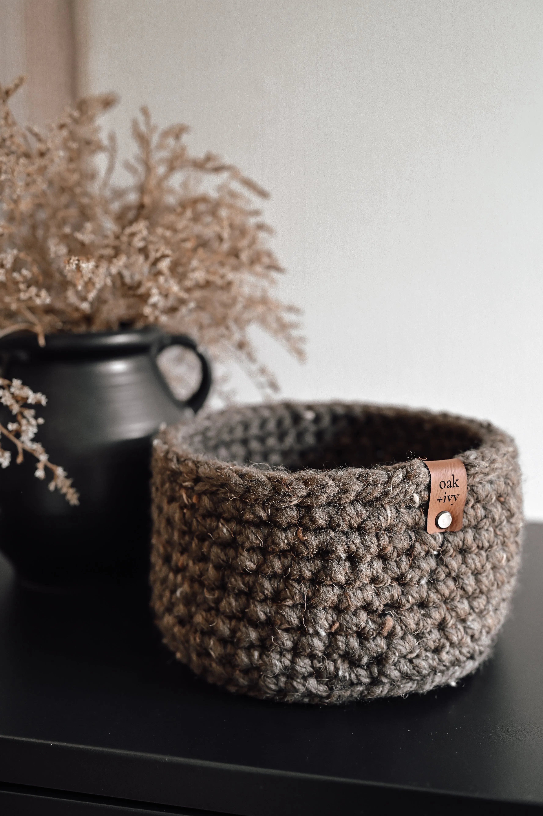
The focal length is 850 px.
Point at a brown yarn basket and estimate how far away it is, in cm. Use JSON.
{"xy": [331, 550], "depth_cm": 41.6}
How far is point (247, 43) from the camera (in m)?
0.703
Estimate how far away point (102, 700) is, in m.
0.453
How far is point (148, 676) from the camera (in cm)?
47.4
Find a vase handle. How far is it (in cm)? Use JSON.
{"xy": [203, 363], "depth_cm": 61.1}
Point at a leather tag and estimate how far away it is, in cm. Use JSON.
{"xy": [447, 495], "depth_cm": 42.3}
